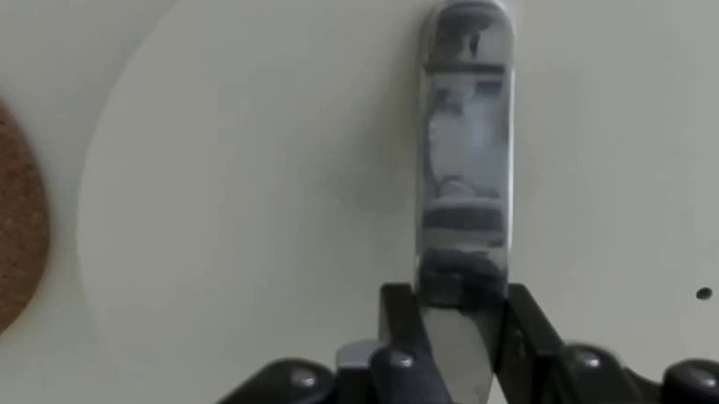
The spot at pixel (249, 370) appears at a camera distance of 20.7 cm.
The spot at pixel (287, 318) appears at a camera distance of 20.2 cm.
The direct distance between the white lid located at (248, 181) and the spot at pixel (27, 288) works out to 21.1 cm.
The estimated depth of the white lid located at (248, 181) from the camera is 18.6 cm.
